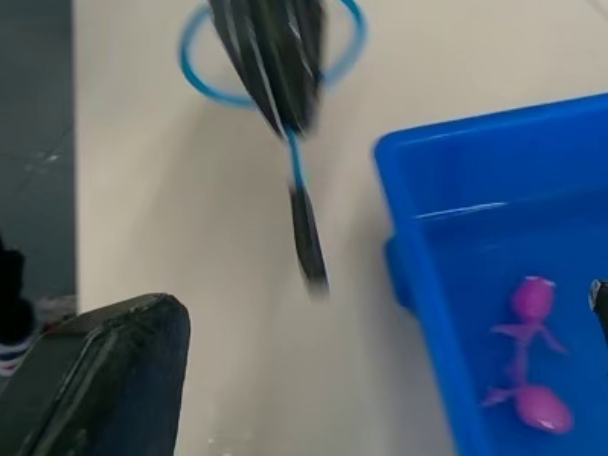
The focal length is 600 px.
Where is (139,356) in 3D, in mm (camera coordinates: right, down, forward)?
(-20, 16, 74)

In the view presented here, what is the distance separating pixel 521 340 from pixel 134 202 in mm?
240

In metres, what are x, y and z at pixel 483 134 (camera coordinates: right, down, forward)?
(0.080, -0.041, 0.260)

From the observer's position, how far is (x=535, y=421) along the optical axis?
22.1 centimetres

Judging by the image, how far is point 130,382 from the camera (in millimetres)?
70

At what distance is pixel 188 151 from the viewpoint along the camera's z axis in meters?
0.388

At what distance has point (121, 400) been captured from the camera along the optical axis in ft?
0.219

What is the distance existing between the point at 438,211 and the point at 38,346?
243mm

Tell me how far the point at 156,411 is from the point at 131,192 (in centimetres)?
31.4

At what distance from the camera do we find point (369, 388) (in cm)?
26.8

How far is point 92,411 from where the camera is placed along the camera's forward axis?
6.2 centimetres

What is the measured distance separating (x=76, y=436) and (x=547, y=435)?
8.35 inches

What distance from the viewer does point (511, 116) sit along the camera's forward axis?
25.9 centimetres

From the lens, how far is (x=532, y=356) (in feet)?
0.809

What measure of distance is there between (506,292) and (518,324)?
0.057ft

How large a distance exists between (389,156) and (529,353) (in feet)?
0.342

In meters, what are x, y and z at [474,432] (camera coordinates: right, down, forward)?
(0.056, 0.067, 0.188)

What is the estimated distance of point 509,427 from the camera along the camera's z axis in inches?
9.09
